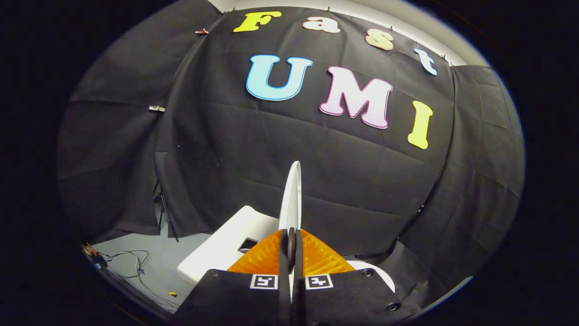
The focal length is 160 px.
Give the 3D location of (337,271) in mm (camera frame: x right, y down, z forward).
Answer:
(28, 72, 71)

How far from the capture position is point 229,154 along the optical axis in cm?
72.2

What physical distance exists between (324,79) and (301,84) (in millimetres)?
111

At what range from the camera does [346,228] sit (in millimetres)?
735

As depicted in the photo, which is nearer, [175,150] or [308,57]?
[308,57]

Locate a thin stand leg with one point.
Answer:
(165, 216)

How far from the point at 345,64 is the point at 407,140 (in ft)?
1.776

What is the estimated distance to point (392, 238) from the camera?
0.771m

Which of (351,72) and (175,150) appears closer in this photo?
(351,72)

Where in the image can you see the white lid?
(291,196)

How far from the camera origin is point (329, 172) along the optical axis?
2.286 feet

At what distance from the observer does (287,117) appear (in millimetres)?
684

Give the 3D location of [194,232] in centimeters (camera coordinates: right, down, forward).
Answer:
(-63.8, 52.3, 84.8)

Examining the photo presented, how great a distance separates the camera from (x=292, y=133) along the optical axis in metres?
0.689

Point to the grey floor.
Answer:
[131,245]

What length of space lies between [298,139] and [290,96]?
0.232 m

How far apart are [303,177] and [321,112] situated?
0.338 meters

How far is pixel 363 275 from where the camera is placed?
0.189ft

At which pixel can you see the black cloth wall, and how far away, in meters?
(230,146), 0.716 meters

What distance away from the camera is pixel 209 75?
0.684 meters
